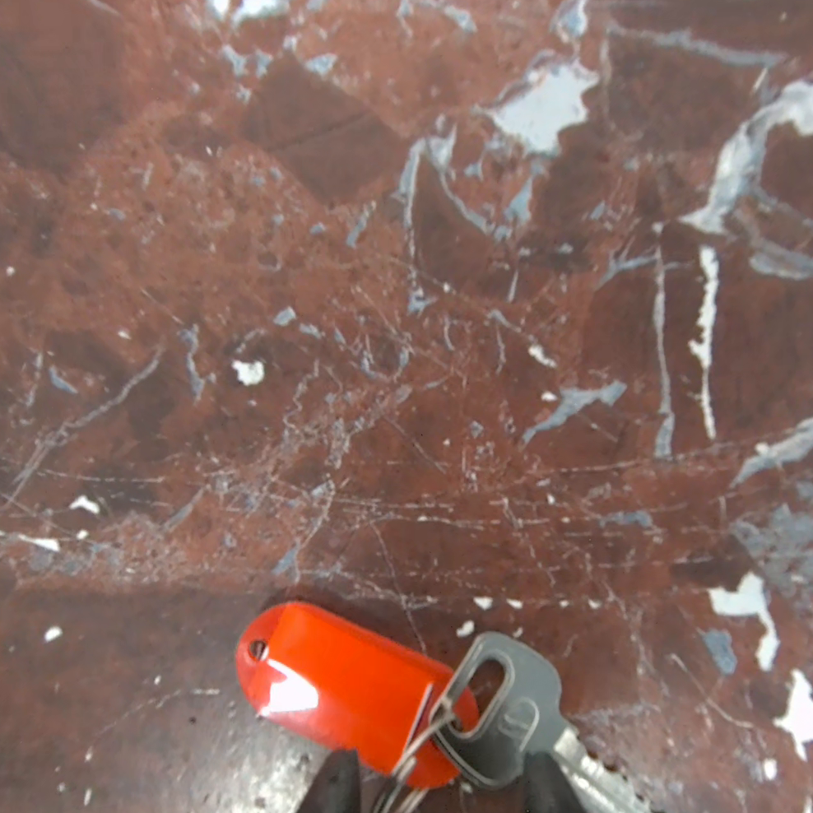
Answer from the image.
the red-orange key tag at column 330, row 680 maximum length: 3.8 centimeters
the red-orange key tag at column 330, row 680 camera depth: 10.6 centimeters
